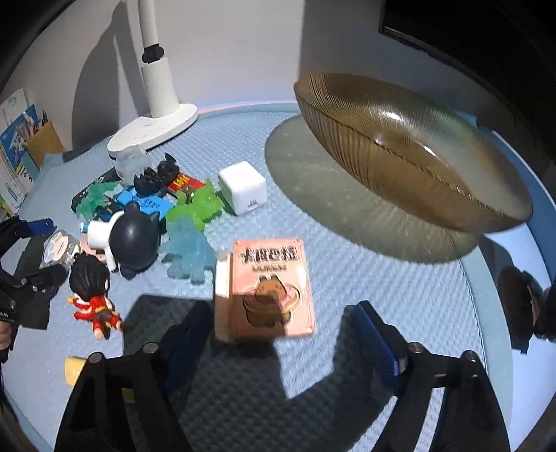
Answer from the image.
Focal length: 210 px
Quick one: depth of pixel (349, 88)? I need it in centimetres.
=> 21.9 centimetres
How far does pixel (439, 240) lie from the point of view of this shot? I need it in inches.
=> 5.8 inches
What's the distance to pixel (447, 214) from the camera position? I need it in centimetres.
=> 9.6 centimetres
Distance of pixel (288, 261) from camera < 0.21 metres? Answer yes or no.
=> Yes
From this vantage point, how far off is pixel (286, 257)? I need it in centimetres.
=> 11.9 centimetres
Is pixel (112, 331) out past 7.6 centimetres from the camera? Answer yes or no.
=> Yes
